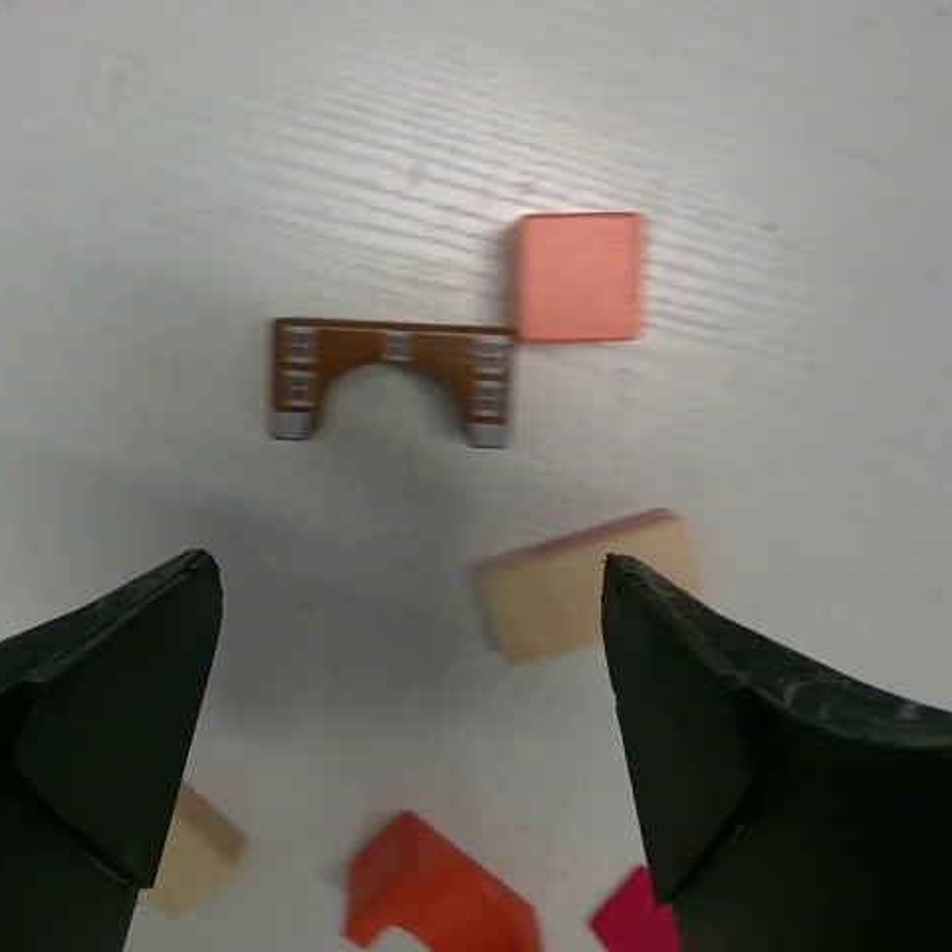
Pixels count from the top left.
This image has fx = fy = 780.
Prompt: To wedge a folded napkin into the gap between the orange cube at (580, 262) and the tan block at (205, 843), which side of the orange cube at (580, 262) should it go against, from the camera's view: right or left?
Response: left

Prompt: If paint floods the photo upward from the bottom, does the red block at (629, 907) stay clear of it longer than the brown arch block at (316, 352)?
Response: no

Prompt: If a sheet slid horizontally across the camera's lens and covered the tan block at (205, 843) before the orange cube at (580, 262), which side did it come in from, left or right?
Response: left

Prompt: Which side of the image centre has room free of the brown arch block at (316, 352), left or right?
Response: right

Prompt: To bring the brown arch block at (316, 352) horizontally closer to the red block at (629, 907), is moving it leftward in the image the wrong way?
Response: yes

